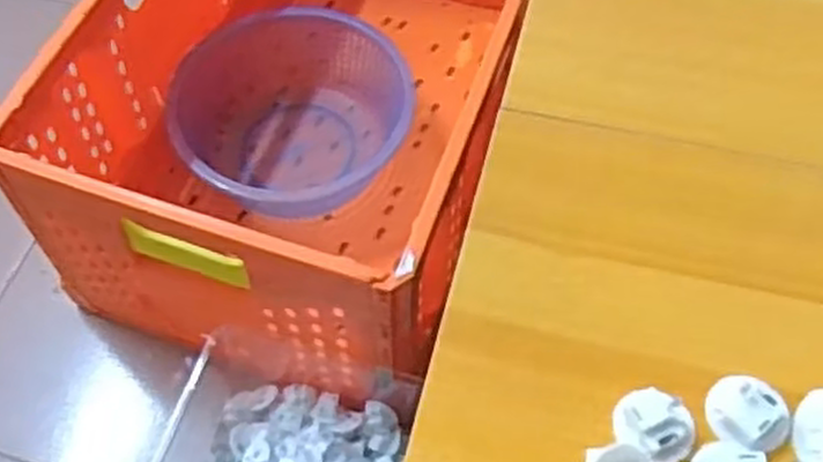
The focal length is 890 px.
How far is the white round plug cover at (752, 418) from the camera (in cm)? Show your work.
Opposite edges: (705, 414), (791, 414)
Physical size ≈ 3.7 cm
Size in the image = 791 - 705 = 86 px
Depth = focal length * physical size / size in the image = 890 * 3.7 / 86 = 38.3 cm
